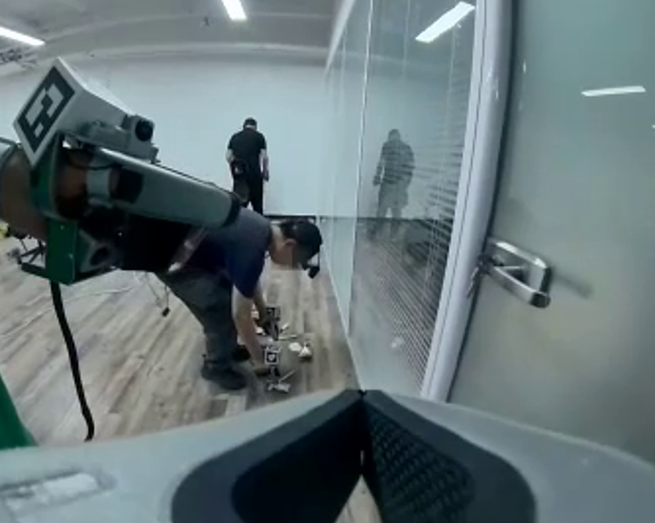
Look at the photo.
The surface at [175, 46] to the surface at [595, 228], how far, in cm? 491.7
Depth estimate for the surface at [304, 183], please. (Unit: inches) 176.0
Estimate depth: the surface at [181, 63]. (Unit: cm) 369.9
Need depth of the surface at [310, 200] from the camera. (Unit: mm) 4541
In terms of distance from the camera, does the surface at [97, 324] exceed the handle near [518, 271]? Yes
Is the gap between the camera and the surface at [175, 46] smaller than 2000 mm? No
